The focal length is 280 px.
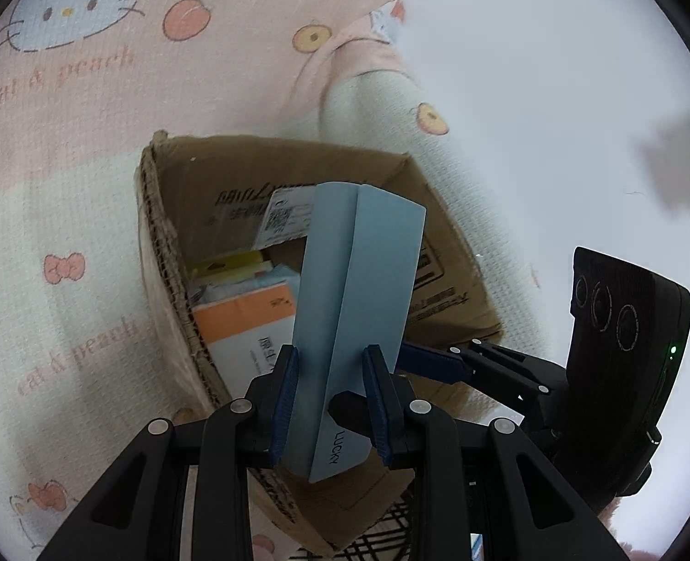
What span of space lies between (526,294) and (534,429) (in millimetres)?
277

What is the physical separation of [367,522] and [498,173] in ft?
1.470

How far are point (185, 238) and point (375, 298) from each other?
16.5cm

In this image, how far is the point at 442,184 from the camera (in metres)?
0.339

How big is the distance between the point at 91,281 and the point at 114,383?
11.0 centimetres

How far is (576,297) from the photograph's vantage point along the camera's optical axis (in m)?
0.120

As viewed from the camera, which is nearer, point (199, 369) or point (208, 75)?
point (199, 369)

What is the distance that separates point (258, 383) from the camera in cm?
9.1

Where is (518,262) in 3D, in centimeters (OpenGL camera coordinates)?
(23.6, 2.5, -33.3)

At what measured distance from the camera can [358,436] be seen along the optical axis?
13.0 centimetres

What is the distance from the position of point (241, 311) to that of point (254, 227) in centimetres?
8.7

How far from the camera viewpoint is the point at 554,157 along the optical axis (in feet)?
1.091

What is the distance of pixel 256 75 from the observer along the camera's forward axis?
0.343 meters

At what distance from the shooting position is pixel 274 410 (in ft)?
0.255

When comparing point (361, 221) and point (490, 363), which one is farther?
point (490, 363)

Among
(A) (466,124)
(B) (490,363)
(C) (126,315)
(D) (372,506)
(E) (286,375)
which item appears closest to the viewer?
(E) (286,375)

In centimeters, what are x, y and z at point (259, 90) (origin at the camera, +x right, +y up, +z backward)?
(-13.5, 30.9, -36.8)

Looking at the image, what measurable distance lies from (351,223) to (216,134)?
1.288 feet

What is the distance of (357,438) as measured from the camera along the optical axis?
13.0 centimetres

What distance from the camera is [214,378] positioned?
0.345ft

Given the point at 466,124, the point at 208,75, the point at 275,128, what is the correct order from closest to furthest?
the point at 208,75, the point at 466,124, the point at 275,128

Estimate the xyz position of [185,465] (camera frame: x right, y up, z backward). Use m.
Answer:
(-0.048, -0.056, -0.062)

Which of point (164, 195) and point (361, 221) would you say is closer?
point (361, 221)
